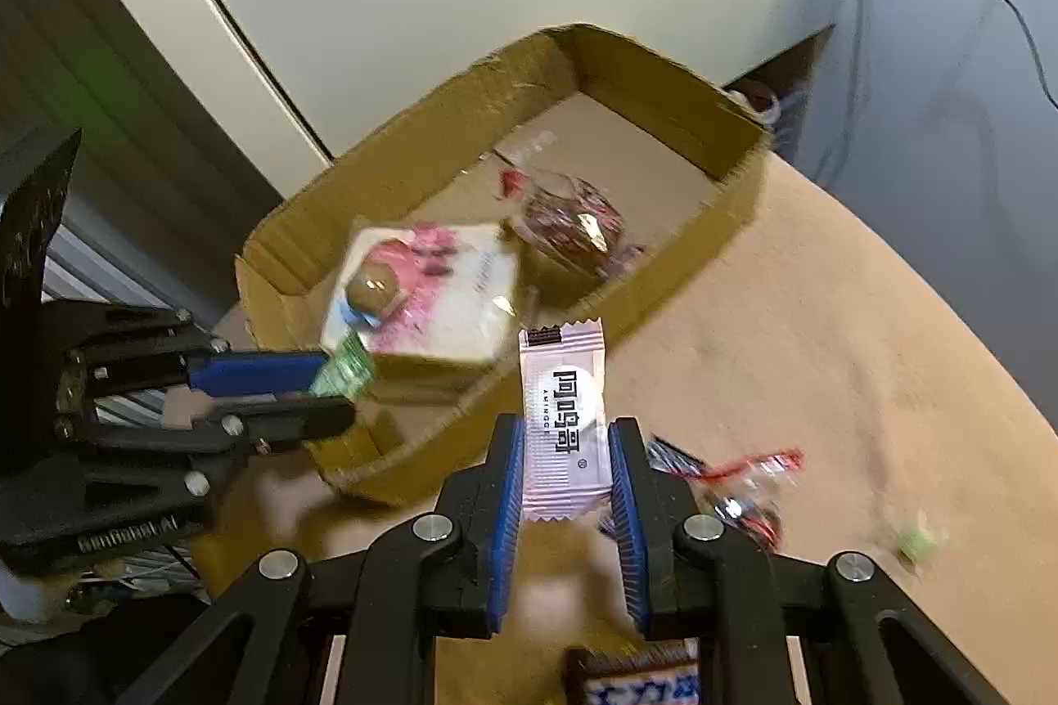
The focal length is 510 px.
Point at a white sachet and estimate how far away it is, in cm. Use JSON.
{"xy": [566, 418], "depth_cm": 11.7}
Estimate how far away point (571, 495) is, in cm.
11.1
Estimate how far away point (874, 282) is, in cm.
22.8
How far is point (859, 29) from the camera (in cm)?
48.7
